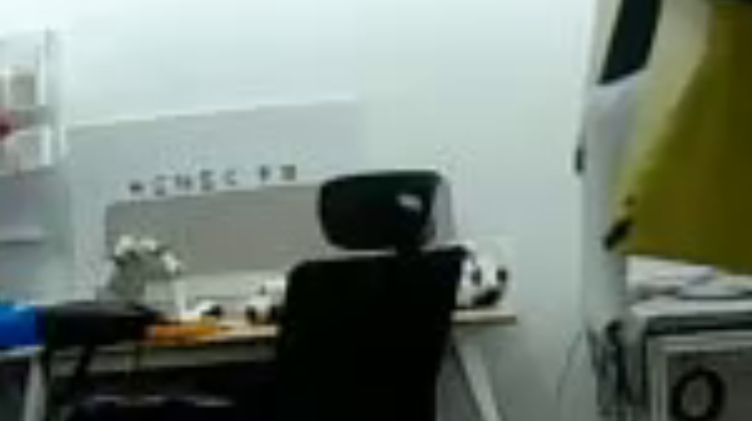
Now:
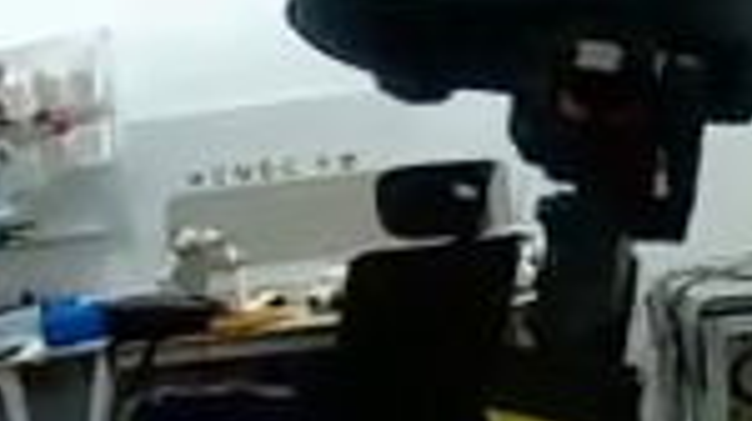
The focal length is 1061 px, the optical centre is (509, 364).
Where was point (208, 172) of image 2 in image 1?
[147, 180]
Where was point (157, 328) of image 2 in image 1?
[93, 335]
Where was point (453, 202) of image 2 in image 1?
[397, 213]
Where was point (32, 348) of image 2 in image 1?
out of view
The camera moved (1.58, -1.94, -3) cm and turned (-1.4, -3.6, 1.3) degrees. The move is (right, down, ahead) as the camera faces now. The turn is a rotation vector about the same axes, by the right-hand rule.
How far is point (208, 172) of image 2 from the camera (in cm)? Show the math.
Same point in image 1: (147, 180)
Lens distortion: too large to triangulate
Depth by eye ≈ 311.4 cm
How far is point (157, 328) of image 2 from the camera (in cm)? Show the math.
Same point in image 1: (93, 335)
Lens distortion: too large to triangulate
Depth by eye ≈ 258.0 cm
